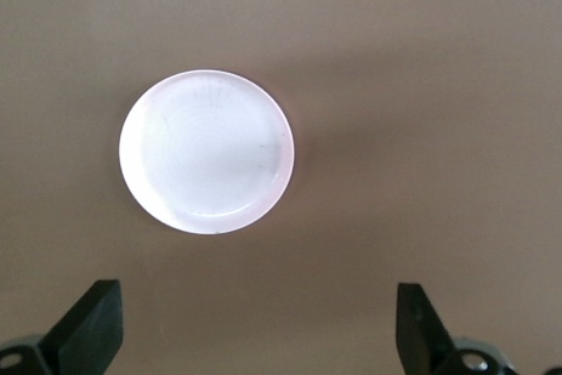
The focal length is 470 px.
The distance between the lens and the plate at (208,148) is 52 cm.
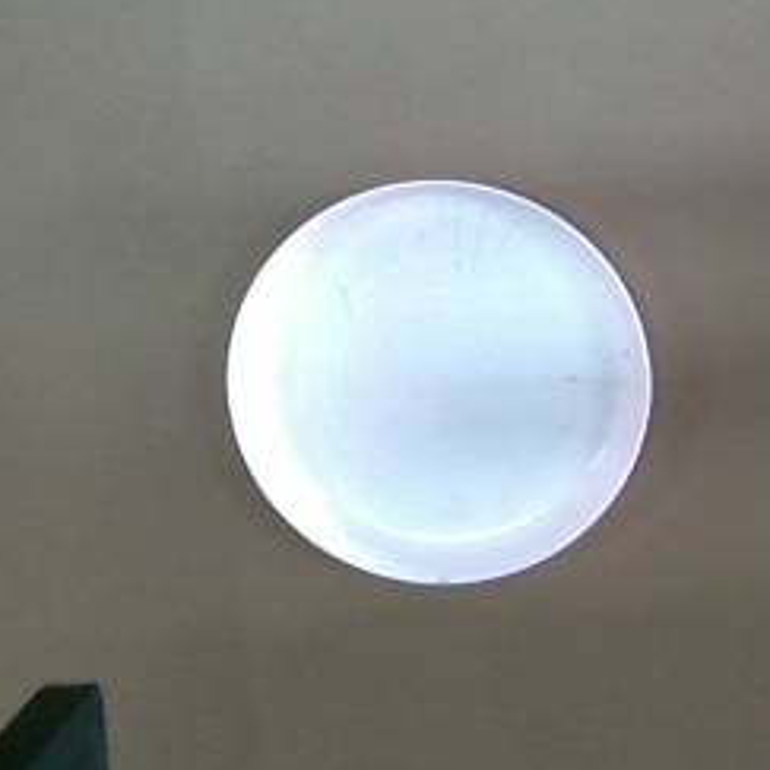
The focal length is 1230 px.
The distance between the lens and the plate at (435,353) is 55 cm.
